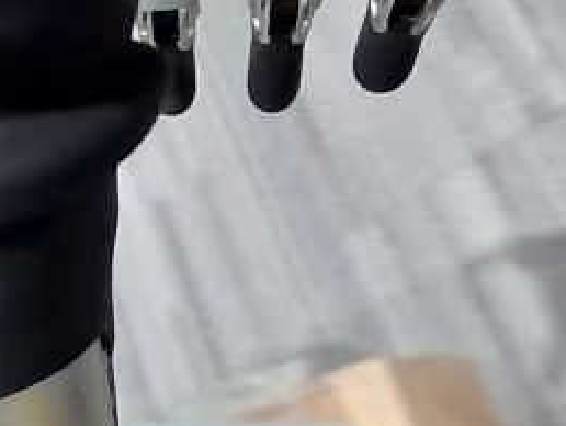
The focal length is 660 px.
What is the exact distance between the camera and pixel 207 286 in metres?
0.817

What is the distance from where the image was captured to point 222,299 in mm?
803

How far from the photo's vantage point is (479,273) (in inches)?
25.31

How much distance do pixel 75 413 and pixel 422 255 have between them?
24.61 inches

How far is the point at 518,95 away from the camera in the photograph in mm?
647

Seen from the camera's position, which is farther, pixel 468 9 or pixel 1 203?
pixel 468 9

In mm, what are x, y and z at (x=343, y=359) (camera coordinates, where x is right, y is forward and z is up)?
(61, 705, -152)

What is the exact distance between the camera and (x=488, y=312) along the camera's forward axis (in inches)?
24.92

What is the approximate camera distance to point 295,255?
2.469 ft

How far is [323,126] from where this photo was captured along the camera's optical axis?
752mm

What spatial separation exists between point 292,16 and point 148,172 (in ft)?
2.440

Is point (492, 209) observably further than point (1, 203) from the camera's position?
Yes

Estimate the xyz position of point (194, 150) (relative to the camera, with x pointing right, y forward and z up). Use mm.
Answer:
(-115, 853, 81)

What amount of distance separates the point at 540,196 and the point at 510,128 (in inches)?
2.69

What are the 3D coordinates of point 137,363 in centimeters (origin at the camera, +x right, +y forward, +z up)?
(-19.6, 87.1, -20.2)

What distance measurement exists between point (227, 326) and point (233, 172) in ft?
0.610

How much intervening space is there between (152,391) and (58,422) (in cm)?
82.5

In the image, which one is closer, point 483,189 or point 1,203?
point 1,203

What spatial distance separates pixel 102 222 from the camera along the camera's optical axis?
67 mm

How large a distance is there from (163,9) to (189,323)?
705 mm

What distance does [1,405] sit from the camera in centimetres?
6.0
